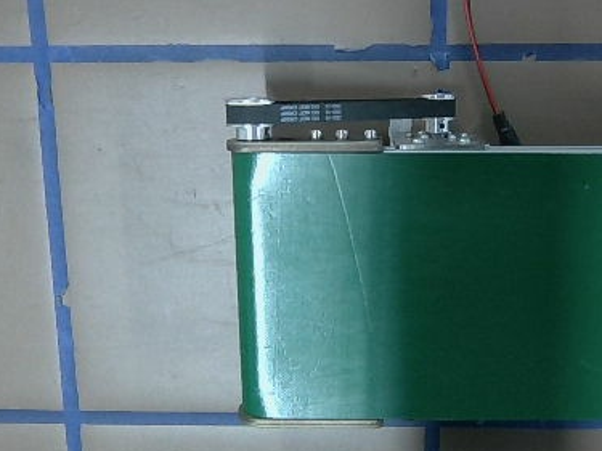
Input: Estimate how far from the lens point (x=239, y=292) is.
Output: 41.1 cm
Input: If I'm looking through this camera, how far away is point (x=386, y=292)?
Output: 39.8 cm
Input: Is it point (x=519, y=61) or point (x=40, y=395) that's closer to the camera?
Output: point (x=519, y=61)
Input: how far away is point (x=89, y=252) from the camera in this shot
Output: 48.5 cm
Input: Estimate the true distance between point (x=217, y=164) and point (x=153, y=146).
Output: 4.1 cm
